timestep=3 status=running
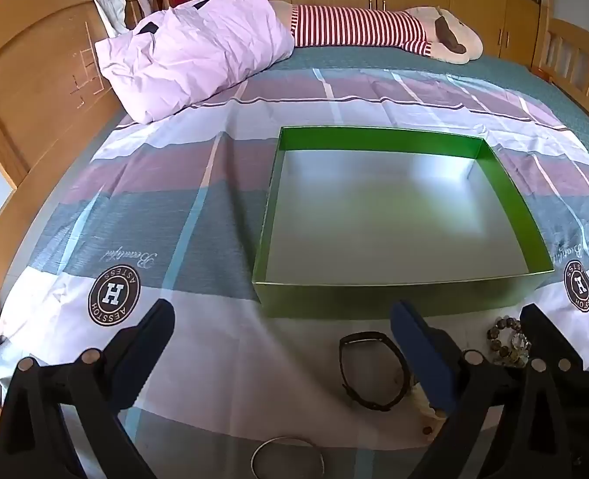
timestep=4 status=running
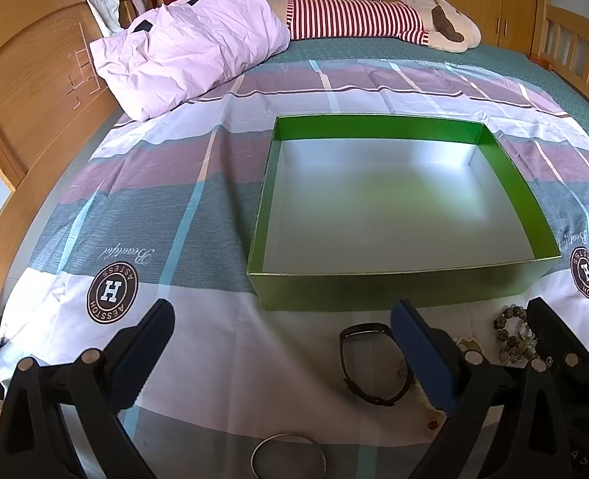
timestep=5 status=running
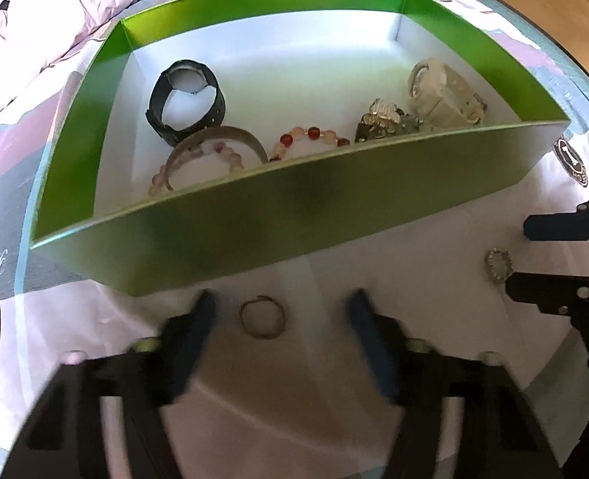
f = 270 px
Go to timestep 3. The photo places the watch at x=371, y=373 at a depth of 201 millimetres.
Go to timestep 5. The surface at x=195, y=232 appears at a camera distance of 78 millimetres.
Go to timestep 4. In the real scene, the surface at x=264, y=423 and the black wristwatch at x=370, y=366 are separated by 97 millimetres, point to point.
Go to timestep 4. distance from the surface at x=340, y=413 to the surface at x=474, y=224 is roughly 244 millimetres
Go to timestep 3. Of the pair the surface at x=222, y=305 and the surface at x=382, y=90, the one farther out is the surface at x=382, y=90.
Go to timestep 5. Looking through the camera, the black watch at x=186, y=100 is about 173 millimetres away.
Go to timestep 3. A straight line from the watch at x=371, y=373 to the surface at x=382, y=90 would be 557 millimetres long.
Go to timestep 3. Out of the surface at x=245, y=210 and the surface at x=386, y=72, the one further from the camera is the surface at x=386, y=72.
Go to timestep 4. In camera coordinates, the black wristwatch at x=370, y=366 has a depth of 196 millimetres.
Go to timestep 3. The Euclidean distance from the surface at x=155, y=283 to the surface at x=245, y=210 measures 139 millimetres.
